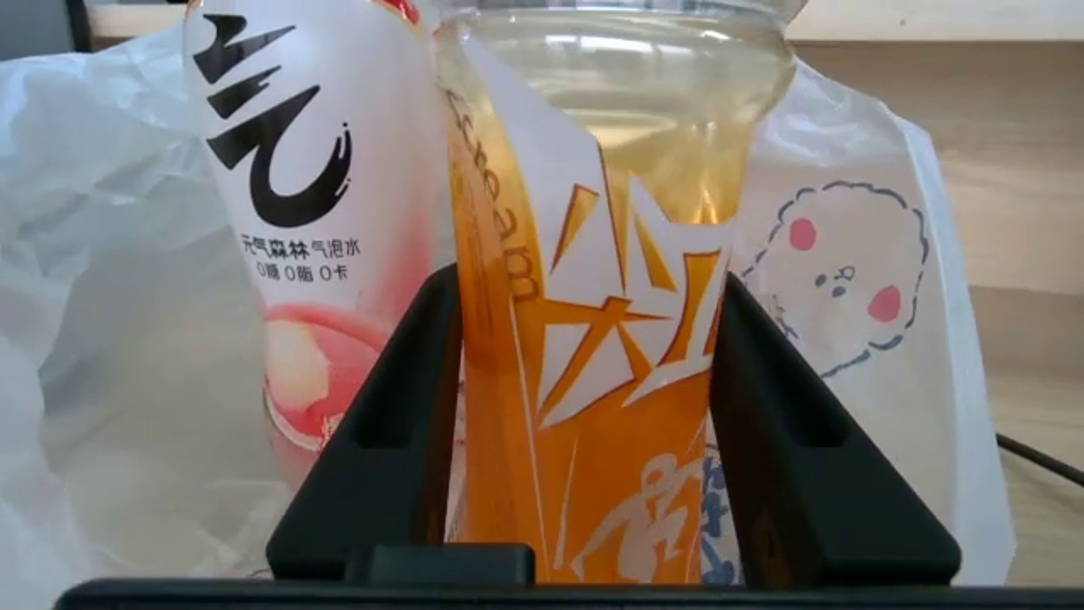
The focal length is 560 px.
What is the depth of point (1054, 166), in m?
0.367
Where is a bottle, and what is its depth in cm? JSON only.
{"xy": [307, 70], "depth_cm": 12.9}
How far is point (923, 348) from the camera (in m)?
0.134
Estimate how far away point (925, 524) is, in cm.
6.8
